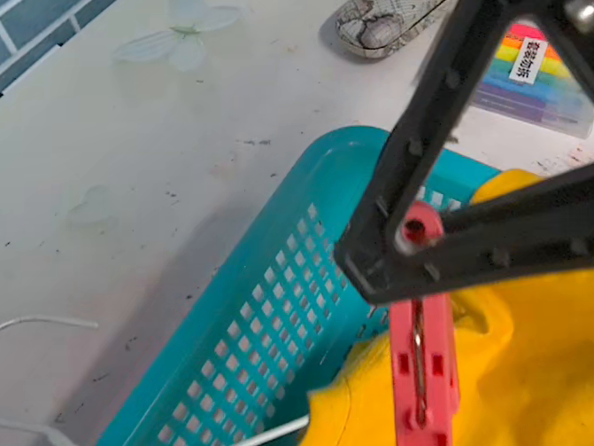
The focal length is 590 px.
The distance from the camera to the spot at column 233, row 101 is 49.1 cm.
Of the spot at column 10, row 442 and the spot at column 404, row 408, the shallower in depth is the spot at column 404, row 408.
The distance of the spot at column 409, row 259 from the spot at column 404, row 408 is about 3.2 cm.
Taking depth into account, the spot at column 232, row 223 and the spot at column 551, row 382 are 24.4 cm apart.
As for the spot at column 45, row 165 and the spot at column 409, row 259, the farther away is the spot at column 45, row 165.
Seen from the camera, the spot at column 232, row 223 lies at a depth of 43.1 cm.
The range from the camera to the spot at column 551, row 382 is 25.4 cm.
